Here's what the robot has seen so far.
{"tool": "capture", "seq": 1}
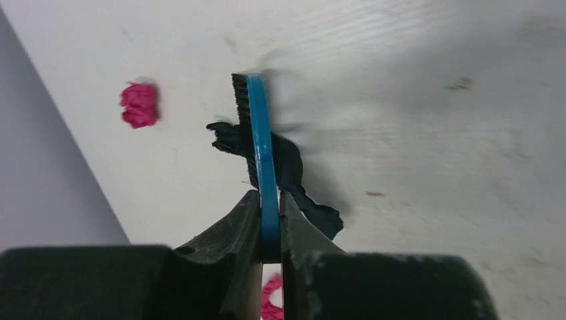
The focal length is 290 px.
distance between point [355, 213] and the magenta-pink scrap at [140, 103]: 21.7 centimetres
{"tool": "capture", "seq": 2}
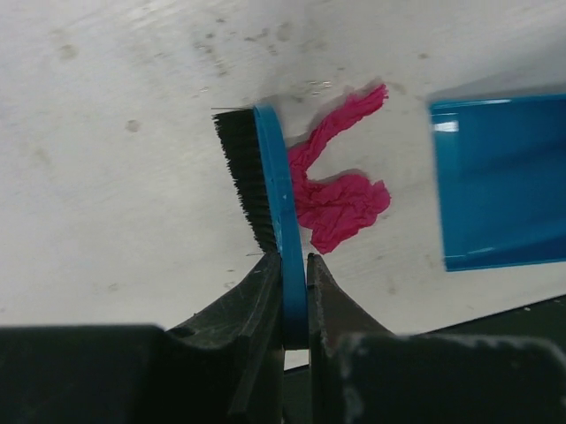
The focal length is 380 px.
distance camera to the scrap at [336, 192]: 24.3 centimetres
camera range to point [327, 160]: 23.6 centimetres
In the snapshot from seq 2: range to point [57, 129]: 22.5 centimetres
